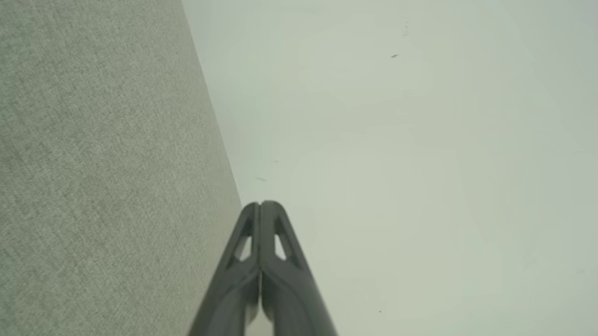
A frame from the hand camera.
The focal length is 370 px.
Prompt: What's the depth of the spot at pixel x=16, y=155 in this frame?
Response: Roughly 158 millimetres from the viewpoint.

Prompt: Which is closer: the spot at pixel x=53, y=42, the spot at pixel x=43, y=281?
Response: The closer one is the spot at pixel x=43, y=281.

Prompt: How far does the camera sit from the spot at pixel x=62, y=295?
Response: 170 millimetres, roughly.

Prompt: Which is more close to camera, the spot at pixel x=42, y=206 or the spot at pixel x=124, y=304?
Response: The closer one is the spot at pixel x=42, y=206.

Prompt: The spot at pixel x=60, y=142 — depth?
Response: Around 187 millimetres.

